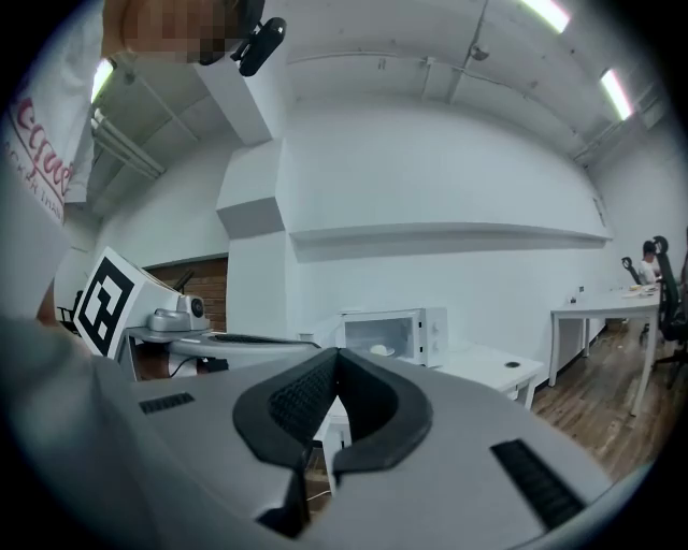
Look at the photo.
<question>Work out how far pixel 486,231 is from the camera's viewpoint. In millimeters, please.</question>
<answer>973 mm</answer>
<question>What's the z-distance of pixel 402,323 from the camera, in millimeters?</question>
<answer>751 mm</answer>
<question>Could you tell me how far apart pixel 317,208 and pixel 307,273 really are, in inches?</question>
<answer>16.0 in</answer>
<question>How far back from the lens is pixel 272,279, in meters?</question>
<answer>0.843 m</answer>
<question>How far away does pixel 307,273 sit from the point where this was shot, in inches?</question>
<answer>40.5 in</answer>
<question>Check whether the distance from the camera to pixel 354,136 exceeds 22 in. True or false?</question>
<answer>true</answer>
